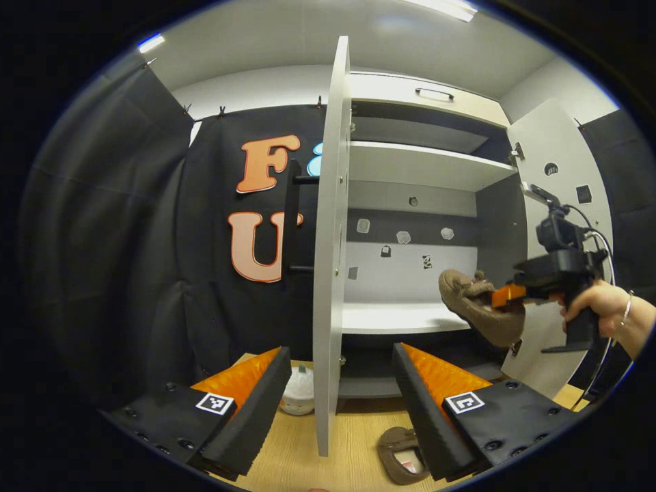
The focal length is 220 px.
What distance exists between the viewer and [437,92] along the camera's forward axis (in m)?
0.47

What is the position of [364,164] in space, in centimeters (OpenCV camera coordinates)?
(11.1, -29.0, 63.3)

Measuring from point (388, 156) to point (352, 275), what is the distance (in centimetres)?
46.8

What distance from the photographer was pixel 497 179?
1.792ft

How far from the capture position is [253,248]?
3.113 ft

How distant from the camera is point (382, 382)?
0.45 meters

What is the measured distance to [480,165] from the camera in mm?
493

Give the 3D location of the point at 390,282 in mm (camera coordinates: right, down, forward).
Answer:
(225, 151, 756)

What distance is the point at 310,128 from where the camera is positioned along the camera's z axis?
3.184ft

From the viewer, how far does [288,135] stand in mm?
964

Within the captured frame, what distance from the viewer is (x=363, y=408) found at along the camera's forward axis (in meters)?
0.45

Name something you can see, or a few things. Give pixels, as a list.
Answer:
- wooden floor (352, 436)

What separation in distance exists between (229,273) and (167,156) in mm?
779

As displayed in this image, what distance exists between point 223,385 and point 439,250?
31.67 inches

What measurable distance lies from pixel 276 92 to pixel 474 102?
1.17 metres

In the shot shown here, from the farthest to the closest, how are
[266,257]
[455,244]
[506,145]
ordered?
[266,257] > [455,244] > [506,145]

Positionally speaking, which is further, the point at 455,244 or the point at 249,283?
the point at 249,283

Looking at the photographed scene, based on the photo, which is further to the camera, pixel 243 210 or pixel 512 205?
pixel 243 210
